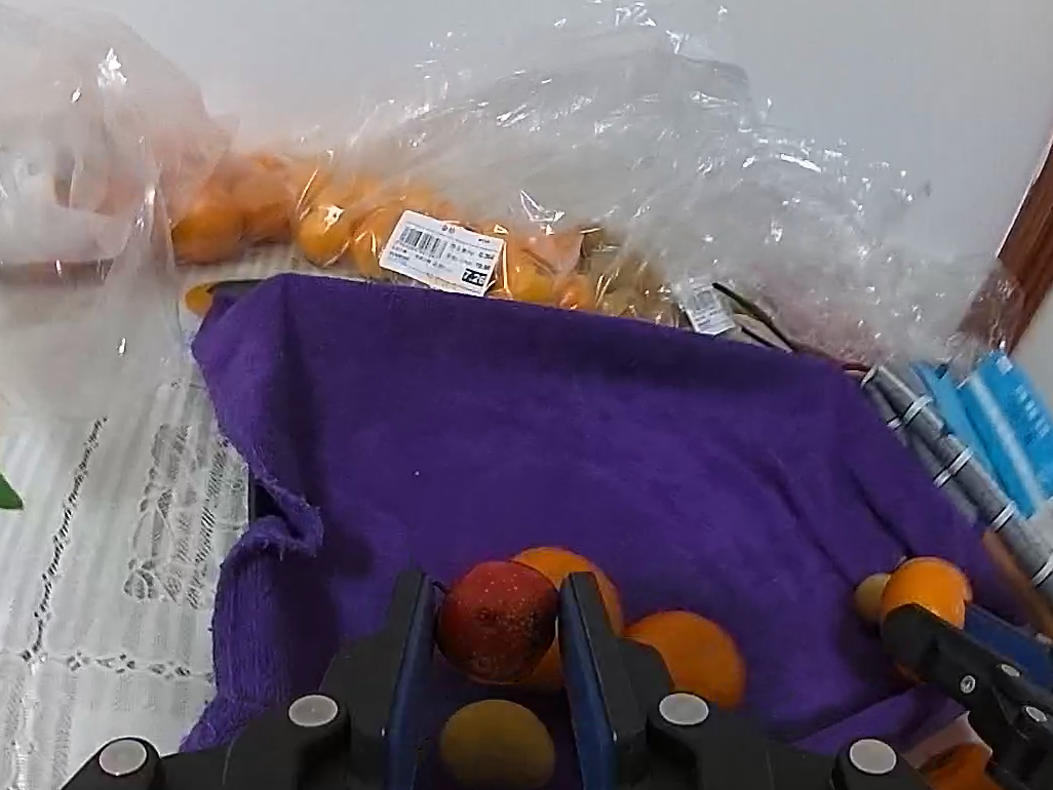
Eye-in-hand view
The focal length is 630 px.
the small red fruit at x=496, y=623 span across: 0.9 inches
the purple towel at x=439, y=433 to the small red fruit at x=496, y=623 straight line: 5.4 inches
